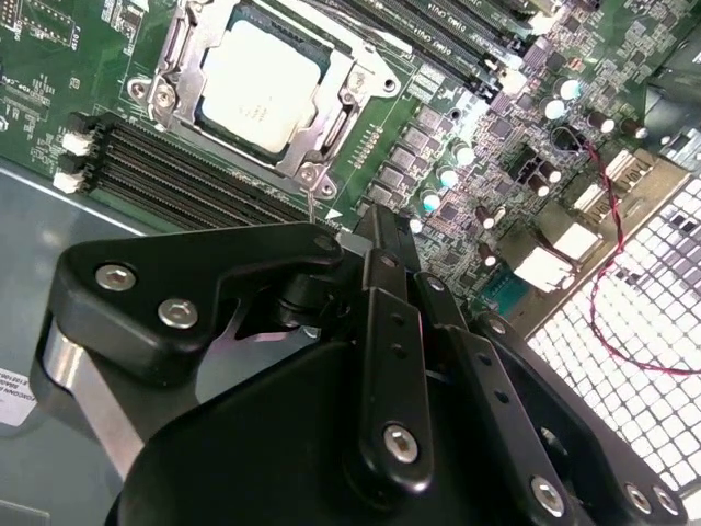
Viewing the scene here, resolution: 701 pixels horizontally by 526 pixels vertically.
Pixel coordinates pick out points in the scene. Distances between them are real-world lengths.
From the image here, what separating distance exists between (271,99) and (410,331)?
0.433 ft

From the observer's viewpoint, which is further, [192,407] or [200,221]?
[200,221]

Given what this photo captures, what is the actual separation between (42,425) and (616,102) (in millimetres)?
248

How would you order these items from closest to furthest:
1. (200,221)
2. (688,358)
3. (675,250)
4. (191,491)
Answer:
(191,491)
(688,358)
(675,250)
(200,221)

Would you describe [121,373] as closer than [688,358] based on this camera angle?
Yes

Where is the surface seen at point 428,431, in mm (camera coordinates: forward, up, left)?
(68, -27, -12)

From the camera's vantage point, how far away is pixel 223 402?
2.57 inches

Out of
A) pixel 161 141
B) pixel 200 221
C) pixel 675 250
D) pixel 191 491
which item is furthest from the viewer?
pixel 200 221

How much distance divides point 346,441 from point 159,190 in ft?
0.593

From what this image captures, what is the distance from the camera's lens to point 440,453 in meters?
0.074

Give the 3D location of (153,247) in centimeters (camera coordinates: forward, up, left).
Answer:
(8.2, 0.3, 3.7)

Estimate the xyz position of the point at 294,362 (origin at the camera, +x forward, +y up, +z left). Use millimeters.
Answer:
(79, -19, 10)

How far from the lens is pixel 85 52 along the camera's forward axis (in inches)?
7.12

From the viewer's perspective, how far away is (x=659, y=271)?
16.4 cm

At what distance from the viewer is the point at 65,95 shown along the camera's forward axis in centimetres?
19.0

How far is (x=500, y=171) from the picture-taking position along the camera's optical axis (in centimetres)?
20.5

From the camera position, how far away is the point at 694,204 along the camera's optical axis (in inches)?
6.44

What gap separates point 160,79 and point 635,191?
211 millimetres

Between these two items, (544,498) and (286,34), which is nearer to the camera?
(544,498)

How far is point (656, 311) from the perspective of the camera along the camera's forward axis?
15.8 cm

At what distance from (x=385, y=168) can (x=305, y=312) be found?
0.358 ft

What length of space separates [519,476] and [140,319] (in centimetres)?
6.3

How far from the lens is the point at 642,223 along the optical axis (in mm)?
179
